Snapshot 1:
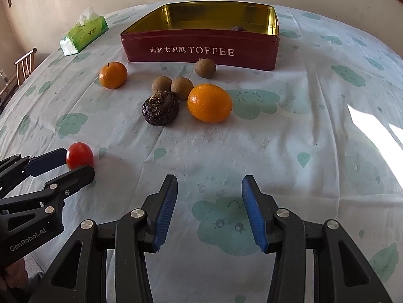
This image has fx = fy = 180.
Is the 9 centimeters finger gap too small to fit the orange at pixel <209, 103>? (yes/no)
no
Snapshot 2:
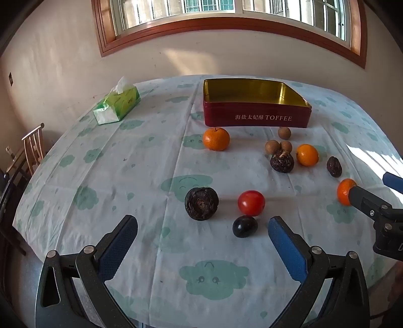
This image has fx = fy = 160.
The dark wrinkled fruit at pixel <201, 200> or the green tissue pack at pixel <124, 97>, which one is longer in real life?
the green tissue pack
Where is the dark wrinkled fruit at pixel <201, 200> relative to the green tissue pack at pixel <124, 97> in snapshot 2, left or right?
right
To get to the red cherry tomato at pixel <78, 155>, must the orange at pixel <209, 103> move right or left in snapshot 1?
left
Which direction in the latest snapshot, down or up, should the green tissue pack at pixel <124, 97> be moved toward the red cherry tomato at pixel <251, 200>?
down
